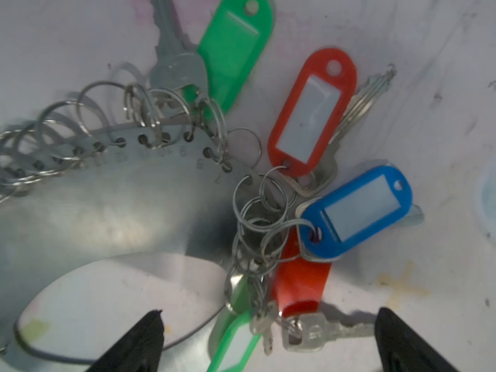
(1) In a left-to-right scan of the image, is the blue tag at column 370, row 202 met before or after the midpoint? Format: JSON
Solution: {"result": "after"}
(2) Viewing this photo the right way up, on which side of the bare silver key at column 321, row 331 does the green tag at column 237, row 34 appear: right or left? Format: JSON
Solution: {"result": "left"}
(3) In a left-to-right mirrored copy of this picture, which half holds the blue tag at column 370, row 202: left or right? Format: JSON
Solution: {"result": "left"}
